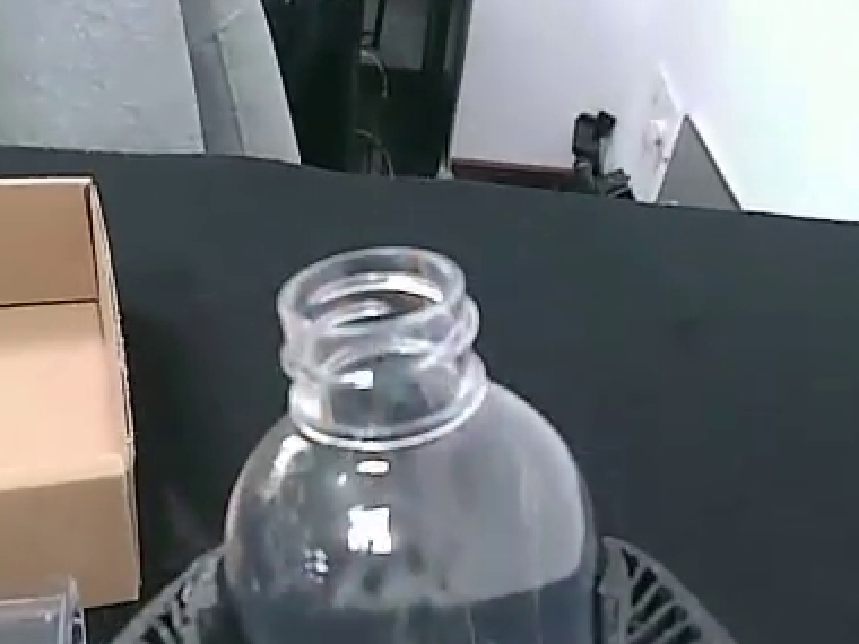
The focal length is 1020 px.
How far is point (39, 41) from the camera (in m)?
0.59
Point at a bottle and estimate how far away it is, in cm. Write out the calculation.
Location: (408, 550)
Endpoints: (241, 606), (596, 596)
Span in pixels = √((596 - 241)² + (606 - 596)²) = 355 px
Real span ≈ 4.0 cm
Depth = focal length · real span / span in pixels = 1020 · 4.0 / 355 = 11.5 cm
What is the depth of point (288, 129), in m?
0.68
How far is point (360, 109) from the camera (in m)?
1.56
